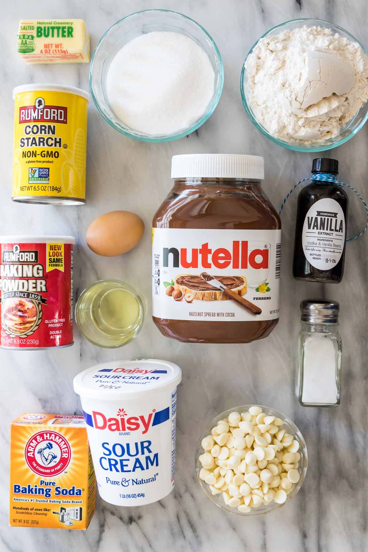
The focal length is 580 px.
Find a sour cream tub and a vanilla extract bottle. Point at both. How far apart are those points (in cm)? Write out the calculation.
Sour cream tub: pixel (131, 427), depth ≈ 55.0 cm
Vanilla extract bottle: pixel (321, 227), depth ≈ 56.3 cm
Difference in the image plane ≈ 26.6 cm
Depth difference = 56.3 - 55.0 = 1.3 cm
Distance = √(difference in the image plane² + depth difference²) = √(26.6² + 1.3²) = 26.6 cm
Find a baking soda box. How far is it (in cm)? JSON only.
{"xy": [51, 472], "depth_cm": 60.2}
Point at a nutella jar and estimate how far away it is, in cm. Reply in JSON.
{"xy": [216, 251], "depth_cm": 55.1}
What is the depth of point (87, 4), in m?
0.620
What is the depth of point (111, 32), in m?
0.604
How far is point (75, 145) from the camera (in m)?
0.577
